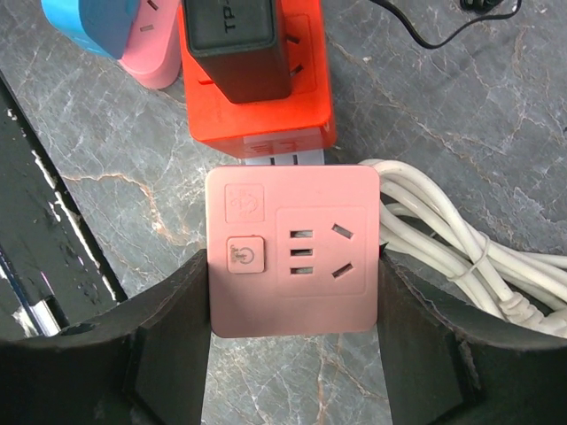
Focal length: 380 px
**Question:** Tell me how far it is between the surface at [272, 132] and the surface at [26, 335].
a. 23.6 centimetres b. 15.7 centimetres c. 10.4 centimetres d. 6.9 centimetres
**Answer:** a

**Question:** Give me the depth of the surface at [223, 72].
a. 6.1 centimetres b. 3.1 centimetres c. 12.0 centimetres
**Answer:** c

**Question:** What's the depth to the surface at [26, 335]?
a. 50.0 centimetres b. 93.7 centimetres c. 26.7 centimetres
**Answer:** c

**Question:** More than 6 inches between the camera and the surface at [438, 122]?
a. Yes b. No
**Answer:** a

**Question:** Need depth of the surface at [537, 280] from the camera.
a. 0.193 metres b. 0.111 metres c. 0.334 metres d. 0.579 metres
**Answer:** a

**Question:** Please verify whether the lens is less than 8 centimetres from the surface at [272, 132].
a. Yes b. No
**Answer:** b

